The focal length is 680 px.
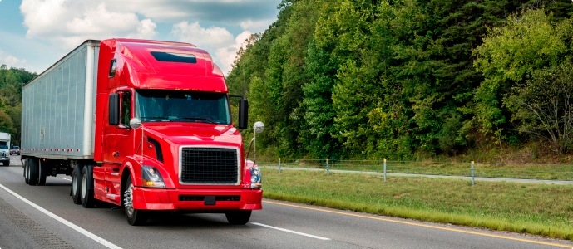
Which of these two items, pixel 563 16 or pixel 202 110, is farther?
pixel 563 16

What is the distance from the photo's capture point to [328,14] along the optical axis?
208 feet

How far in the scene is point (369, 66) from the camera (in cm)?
5597

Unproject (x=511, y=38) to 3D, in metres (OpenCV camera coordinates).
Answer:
(14.25, -5.46, 43.44)

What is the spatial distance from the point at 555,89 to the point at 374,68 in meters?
16.9

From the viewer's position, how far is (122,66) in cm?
1493

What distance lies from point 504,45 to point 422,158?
10.9 meters

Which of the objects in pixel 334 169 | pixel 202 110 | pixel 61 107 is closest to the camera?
pixel 202 110

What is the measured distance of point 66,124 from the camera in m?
20.0

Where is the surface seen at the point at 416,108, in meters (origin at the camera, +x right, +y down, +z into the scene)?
(9.87, -1.23, 52.06)

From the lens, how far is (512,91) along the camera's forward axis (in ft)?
147

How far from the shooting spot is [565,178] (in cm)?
3034

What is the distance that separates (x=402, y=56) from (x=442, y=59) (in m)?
3.33

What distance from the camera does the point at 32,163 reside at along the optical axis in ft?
89.2

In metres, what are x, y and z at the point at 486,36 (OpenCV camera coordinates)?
(13.64, -5.97, 46.56)

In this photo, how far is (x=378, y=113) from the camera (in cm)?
5553

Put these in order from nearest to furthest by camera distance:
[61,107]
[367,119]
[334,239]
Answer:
[334,239] < [61,107] < [367,119]

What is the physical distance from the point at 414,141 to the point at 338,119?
6.90 meters

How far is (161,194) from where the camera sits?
12734mm

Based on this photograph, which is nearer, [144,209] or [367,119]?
[144,209]

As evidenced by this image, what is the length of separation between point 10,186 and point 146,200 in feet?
51.7

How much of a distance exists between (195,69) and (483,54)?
113 ft

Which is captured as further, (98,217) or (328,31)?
(328,31)
